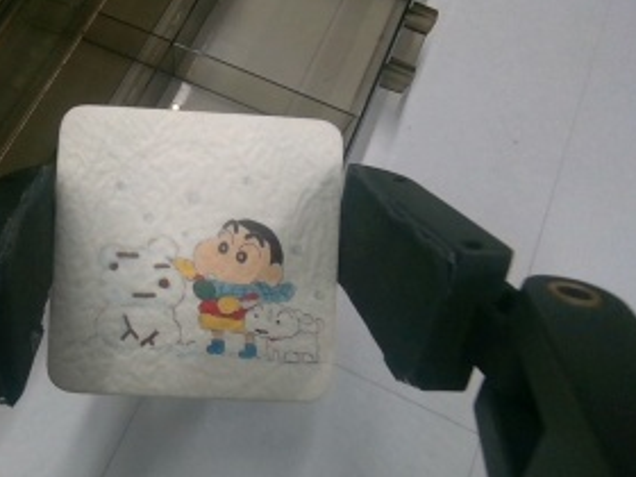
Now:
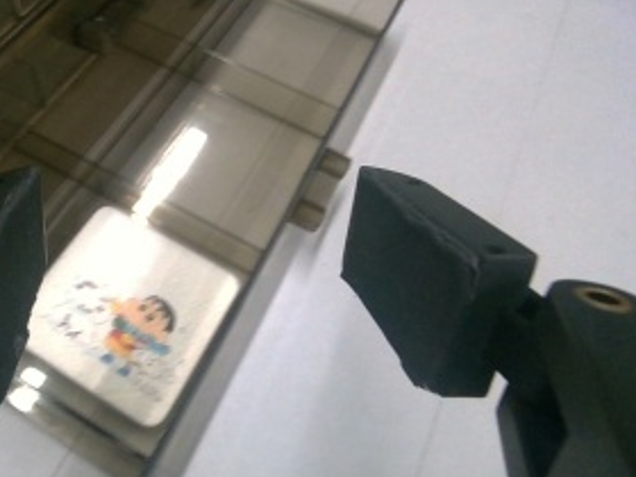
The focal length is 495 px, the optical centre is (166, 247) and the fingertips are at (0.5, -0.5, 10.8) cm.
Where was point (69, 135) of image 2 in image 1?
[132, 12]
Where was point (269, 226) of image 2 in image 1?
[350, 94]
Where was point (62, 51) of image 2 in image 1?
out of view
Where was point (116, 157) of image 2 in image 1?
[188, 31]
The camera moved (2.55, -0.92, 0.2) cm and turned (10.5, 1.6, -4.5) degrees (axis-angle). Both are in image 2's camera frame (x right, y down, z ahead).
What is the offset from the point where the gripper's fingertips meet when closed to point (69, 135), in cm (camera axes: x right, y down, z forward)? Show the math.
In image 1: (132, 12)
Lens distortion: small
Corrected for the turn = (132, 12) rotated by (-10.5, -1.6, 4.5) degrees = (135, 113)
Disparity in x = 135 - 69 = 66 px
Pixels from centre = 135 - 166 = -31 px
Depth = (focal length · move right - pixels from centre · move ahead) / disparity = (495 · 2.55 - (-31) · 0.2) / 66 = (1262.25 - (-6.2)) / 66 = 1268.45 / 66 = 19.2 cm
Right of the camera = (x - centre x) · depth / focal length = (69 - 166) · 19.2 / 495 = -3.8 cm
Down from the camera = (y - centre y) · depth / focal length = (135 - 247) · 19.2 / 495 = -4.3 cm
From the fingertips = (right, down, depth) - fingertips = (-3.8, -4.3, 19.2) - (0.5, -0.5, 10.8) = (-4.3, -3.8, 8.4) cm
Would closing now pinch that exact spot? no
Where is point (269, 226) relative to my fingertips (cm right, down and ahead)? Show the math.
In image 1: (350, 94)
Lens distortion: small
Corrected for the turn = (350, 94) rotated by (-10.5, -1.6, 4.5) degrees = (336, 203)
Disparity in x = 336 - 269 = 67 px
Pixels from centre = 336 - 166 = 170 px
Depth = (focal length · move right - pixels from centre · move ahead) / disparity = (495 · 2.55 - 170 · 0.2) / 67 = (1262.25 - 34) / 67 = 1228.25 / 67 = 18.3 cm
Right of the camera = (x - centre x) · depth / focal length = (269 - 166) · 18.3 / 495 = 3.8 cm
Down from the camera = (y - centre y) · depth / focal length = (226 - 247) · 18.3 / 495 = -0.8 cm
From the fingertips = (right, down, depth) - fingertips = (3.8, -0.8, 18.3) - (0.5, -0.5, 10.8) = (3.3, -0.3, 7.5) cm
Would closing now pinch that exact spot? no
